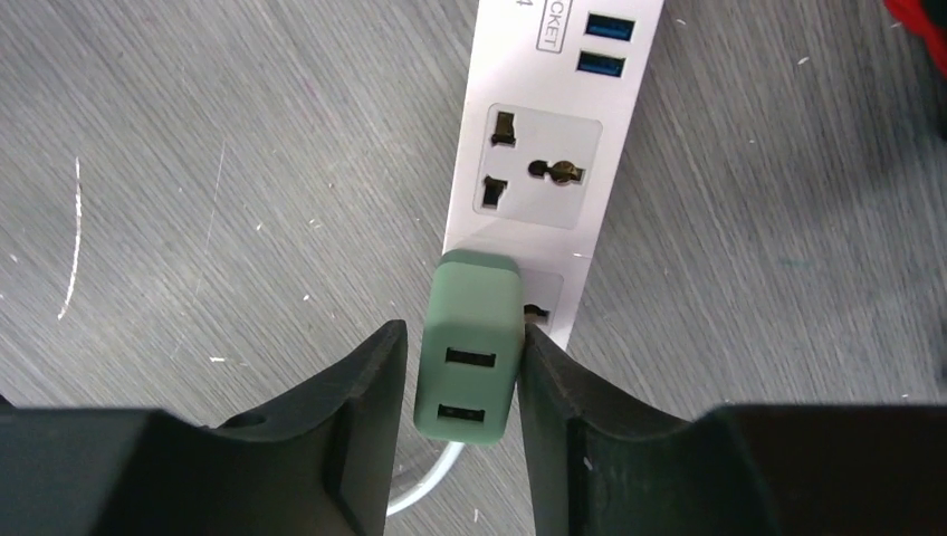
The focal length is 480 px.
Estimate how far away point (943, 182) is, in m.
0.17
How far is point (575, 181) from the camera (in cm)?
14.7
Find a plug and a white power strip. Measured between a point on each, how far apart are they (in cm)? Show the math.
Plug: at (475, 324), depth ≈ 12.1 cm
White power strip: at (561, 49), depth ≈ 13.2 cm
Offset in the image plane ≈ 7.8 cm
Depth offset = 13.2 − 12.1 = 1.1 cm
Straight-line distance = √(offset in the image plane² + depth offset²) = √(7.8² + 1.1²) = 7.9 cm
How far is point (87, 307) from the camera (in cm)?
21.4
